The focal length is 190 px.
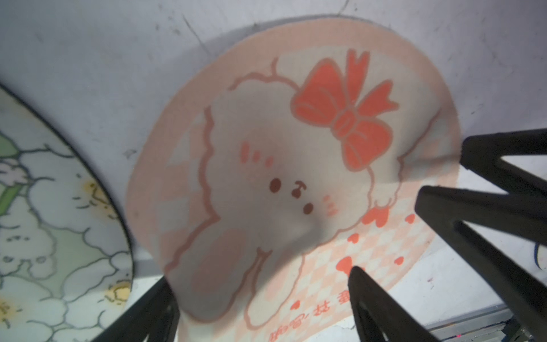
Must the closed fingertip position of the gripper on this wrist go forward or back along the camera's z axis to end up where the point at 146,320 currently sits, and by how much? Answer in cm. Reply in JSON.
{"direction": "back", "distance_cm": 3.3}

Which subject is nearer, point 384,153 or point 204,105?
point 204,105

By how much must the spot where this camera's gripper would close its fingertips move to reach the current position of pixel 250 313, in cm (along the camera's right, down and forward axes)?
(-1.0, 1.9, 0.4)

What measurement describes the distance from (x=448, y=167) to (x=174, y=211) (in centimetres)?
14.3

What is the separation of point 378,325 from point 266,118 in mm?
87

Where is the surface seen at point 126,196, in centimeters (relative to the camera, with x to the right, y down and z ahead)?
(-5.9, 1.1, 7.9)

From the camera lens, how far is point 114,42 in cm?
6.0

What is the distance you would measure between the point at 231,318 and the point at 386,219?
0.317 ft

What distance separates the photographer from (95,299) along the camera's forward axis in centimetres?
9.4

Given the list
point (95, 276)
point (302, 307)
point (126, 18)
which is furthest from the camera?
point (302, 307)

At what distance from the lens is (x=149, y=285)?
0.325 feet

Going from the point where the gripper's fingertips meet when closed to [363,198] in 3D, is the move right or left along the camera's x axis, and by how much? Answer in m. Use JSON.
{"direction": "right", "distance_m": 0.048}

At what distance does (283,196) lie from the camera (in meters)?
0.085

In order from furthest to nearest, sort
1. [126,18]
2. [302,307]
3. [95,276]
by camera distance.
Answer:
[302,307] → [95,276] → [126,18]

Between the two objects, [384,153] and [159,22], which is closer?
[159,22]

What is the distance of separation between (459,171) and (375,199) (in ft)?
0.197

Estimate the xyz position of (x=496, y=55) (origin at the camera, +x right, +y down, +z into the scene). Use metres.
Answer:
(0.107, -0.050, 0.091)

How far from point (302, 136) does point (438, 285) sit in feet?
0.604

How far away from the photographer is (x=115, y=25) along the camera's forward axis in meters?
0.059

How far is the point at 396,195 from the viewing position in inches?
4.15

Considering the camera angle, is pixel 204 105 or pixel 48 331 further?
pixel 48 331

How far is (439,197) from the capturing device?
79 mm

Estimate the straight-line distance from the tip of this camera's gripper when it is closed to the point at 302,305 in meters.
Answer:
0.037

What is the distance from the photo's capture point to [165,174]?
2.79 inches

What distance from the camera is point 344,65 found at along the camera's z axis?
0.073 meters

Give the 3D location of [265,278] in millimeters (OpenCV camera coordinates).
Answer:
(-3, 51, 95)
